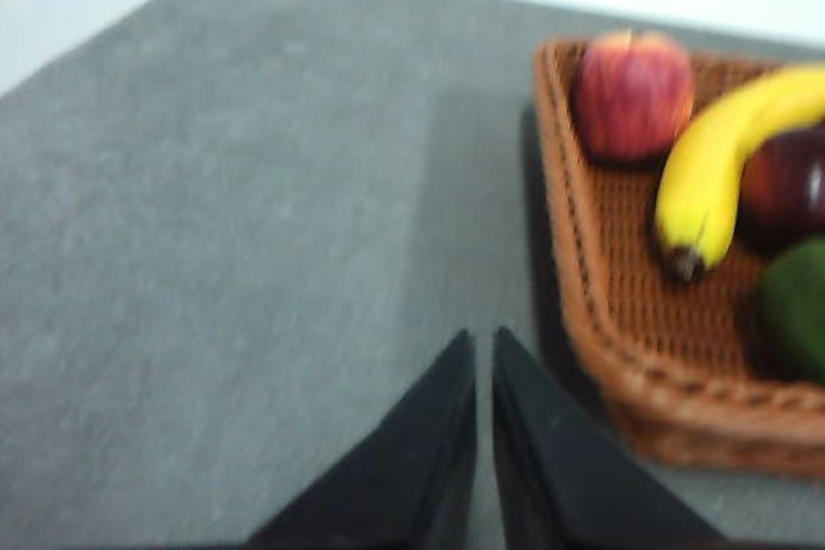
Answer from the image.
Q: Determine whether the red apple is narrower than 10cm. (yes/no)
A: yes
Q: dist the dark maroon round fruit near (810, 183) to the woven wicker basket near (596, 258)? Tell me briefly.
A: Just about 13.7cm.
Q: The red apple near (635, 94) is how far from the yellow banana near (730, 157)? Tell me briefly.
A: ~6.0cm
